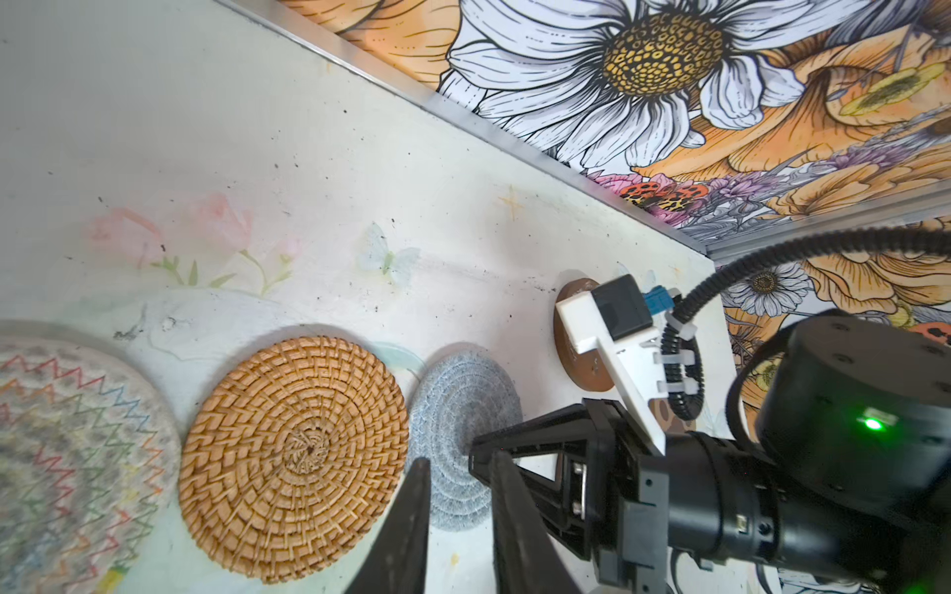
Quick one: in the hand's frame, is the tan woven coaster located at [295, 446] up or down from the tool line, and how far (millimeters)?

Down by 57 mm

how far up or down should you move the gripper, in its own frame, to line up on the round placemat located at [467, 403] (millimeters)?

Down by 88 mm

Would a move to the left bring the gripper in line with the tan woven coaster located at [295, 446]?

Yes

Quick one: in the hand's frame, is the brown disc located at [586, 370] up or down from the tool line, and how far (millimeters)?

Down by 125 mm

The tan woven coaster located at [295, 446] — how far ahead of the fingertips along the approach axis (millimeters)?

58 mm

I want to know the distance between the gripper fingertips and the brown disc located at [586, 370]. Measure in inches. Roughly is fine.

10 in

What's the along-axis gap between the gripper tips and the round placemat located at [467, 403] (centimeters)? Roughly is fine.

12 cm

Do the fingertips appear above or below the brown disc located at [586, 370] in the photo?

Below

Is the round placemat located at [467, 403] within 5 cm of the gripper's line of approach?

No

